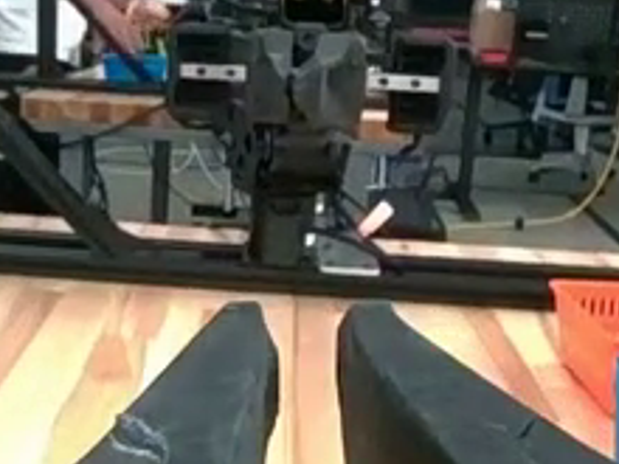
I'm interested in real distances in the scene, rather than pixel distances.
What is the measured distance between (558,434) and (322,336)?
24.12 inches

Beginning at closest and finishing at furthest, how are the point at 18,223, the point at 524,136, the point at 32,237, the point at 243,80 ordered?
the point at 243,80 < the point at 32,237 < the point at 18,223 < the point at 524,136

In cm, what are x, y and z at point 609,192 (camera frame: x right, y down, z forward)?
(147.0, -19.9, 467.0)

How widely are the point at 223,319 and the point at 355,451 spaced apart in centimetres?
1.9

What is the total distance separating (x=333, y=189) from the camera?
0.766 meters

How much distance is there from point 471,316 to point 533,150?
3.929 meters

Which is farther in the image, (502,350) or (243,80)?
(502,350)

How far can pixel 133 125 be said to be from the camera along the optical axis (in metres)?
1.718

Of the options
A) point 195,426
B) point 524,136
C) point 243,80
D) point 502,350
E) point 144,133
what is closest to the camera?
point 195,426

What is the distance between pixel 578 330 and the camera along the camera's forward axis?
0.633m

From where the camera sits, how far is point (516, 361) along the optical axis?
0.667 meters

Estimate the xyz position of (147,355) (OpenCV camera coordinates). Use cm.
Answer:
(-11.2, 8.5, 62.5)

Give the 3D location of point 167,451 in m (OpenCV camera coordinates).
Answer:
(-0.011, 0.016, 0.069)

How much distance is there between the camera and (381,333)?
9.6 centimetres

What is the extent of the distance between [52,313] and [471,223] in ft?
11.221

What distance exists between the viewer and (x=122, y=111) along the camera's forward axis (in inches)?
67.14

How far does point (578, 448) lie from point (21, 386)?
0.539 meters

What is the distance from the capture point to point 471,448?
0.237ft

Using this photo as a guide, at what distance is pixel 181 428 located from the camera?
2.86 inches

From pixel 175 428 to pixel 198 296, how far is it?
67.9cm

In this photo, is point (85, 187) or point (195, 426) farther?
point (85, 187)

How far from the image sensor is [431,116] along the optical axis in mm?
597

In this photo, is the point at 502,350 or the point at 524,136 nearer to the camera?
the point at 502,350
